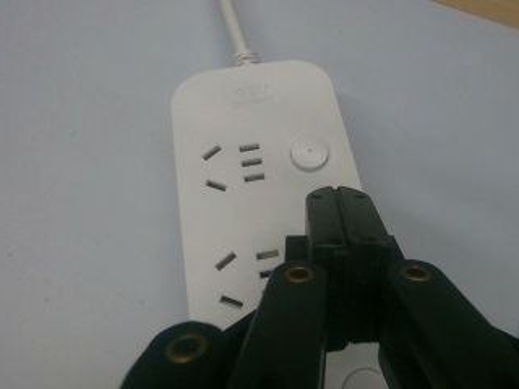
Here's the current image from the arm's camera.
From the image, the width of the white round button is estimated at 1.3 centimeters.
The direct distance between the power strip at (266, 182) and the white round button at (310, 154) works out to 2.0 centimeters.
